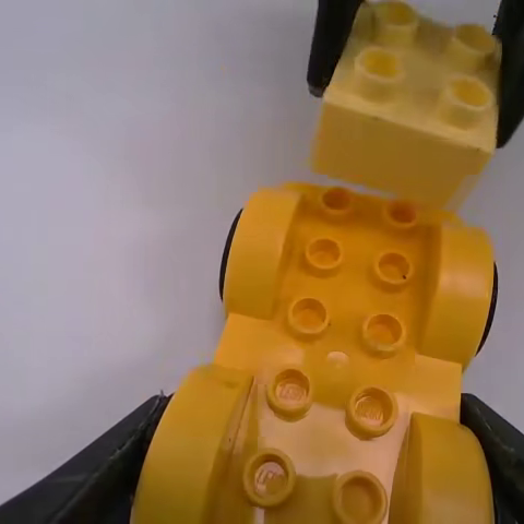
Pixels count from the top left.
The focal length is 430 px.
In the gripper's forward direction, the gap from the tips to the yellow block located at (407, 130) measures 0.7 centimetres.
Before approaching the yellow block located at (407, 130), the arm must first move 1.8 centimetres right and 6.1 centimetres up.
